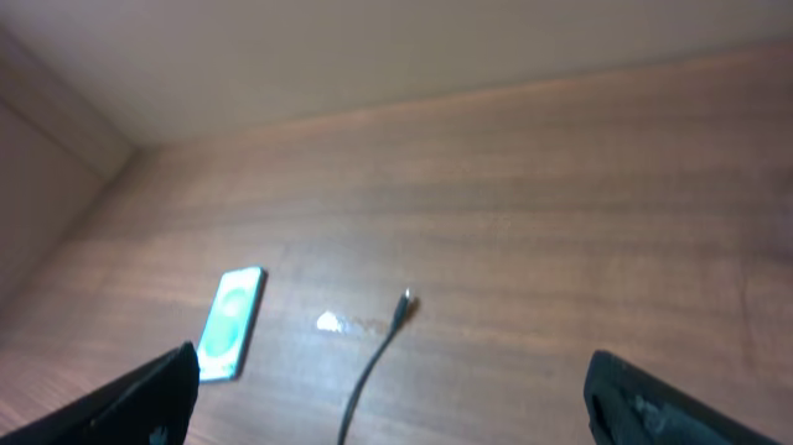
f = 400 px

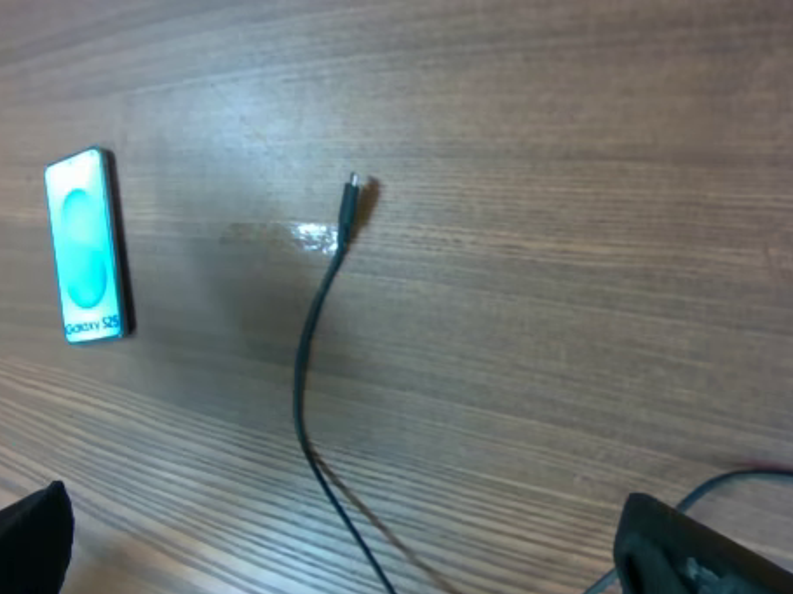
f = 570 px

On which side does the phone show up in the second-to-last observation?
left

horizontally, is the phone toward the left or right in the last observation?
left

